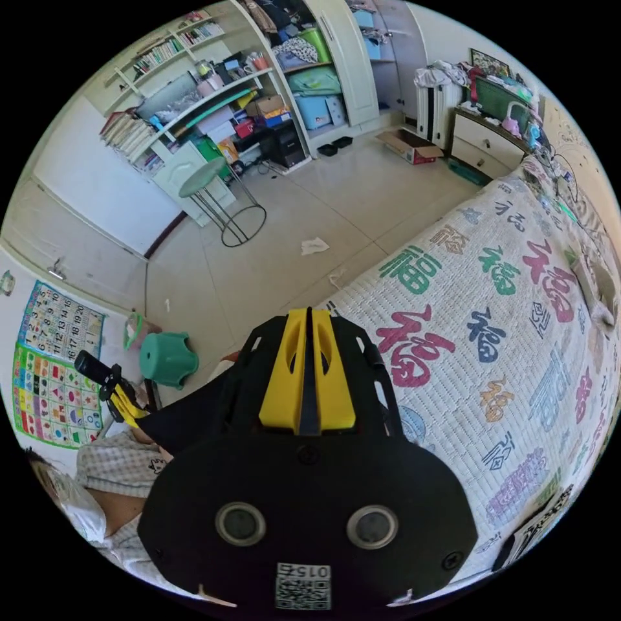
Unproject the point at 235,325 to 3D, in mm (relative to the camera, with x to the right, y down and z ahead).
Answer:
(-406, 53, 930)

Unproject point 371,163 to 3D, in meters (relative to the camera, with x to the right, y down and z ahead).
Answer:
(0.461, -1.145, 1.050)

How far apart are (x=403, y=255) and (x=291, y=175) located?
1425 mm

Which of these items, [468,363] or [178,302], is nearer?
[468,363]

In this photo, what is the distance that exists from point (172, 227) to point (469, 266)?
2503mm

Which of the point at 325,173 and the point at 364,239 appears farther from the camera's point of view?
the point at 325,173

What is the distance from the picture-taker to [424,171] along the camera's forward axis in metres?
0.905

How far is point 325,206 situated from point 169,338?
1.237 m

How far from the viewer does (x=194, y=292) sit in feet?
3.687

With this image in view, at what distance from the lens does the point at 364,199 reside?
0.954 metres

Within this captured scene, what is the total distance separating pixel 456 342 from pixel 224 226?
1.536m

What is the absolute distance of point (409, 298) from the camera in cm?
26.9

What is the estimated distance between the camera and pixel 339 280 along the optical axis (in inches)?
32.87

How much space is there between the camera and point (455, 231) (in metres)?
0.286

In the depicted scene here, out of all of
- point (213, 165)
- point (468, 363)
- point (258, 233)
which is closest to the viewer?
point (468, 363)

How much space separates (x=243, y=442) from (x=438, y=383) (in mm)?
280

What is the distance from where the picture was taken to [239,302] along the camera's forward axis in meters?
0.967

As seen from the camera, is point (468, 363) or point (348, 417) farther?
point (468, 363)

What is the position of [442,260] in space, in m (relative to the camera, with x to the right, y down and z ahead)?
(0.243, -0.101, 0.273)

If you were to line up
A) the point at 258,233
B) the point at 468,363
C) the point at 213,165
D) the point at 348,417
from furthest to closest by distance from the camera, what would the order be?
the point at 258,233 → the point at 213,165 → the point at 468,363 → the point at 348,417

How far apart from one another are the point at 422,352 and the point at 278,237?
101.4cm

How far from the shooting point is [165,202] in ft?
4.383

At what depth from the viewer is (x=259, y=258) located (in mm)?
1018
